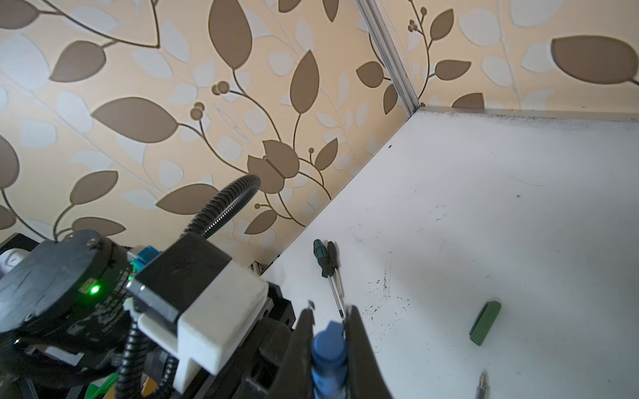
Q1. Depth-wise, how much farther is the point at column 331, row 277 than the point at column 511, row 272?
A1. 18.8 centimetres

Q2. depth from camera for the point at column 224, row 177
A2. 62.9 centimetres

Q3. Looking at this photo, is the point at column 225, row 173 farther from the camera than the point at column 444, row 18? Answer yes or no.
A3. yes

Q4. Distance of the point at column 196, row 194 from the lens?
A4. 61.6 centimetres

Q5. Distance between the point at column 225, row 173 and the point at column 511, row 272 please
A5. 64.6 centimetres

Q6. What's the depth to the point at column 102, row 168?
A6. 52.1 centimetres

